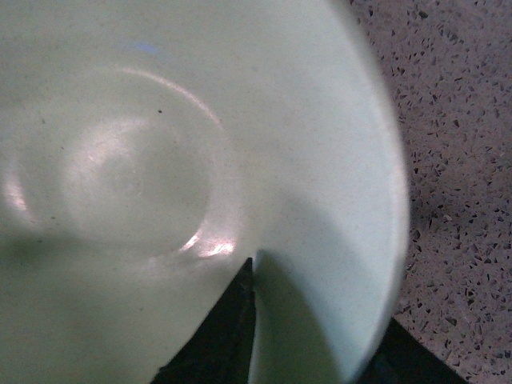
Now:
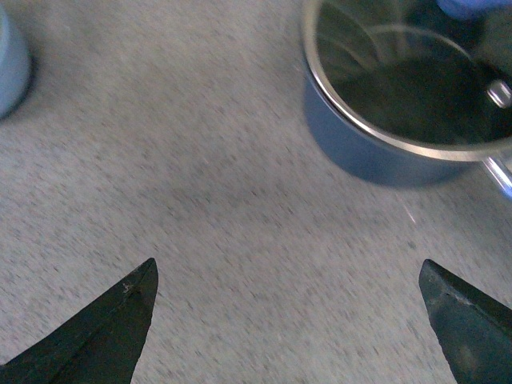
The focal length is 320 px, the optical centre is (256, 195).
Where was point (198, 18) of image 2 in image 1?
out of view
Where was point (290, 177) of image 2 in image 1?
out of view
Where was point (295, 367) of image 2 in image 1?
out of view
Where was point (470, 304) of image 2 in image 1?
on the gripper
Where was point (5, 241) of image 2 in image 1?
out of view
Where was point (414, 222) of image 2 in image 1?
out of view
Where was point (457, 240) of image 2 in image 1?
out of view
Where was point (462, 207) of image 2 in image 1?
out of view
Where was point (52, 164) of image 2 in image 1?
out of view
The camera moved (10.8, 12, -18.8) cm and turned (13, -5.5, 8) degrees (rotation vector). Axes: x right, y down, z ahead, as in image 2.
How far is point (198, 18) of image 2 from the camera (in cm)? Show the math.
In image 1: out of view, so can't triangulate
Depth by eye ≈ 31.9 cm
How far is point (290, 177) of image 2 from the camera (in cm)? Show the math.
In image 1: out of view, so can't triangulate
Depth by eye ≈ 27.0 cm
